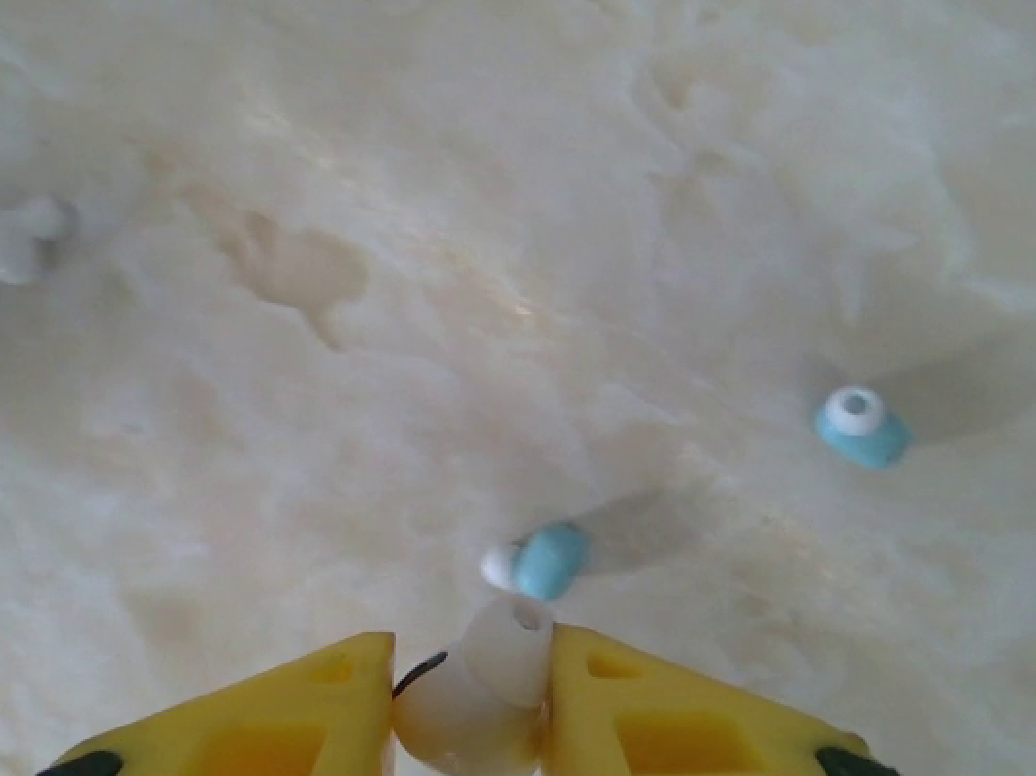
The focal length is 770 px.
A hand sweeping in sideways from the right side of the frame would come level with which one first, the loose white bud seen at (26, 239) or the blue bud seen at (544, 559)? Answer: the blue bud
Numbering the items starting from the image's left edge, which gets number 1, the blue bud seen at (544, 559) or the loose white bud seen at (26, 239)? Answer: the loose white bud
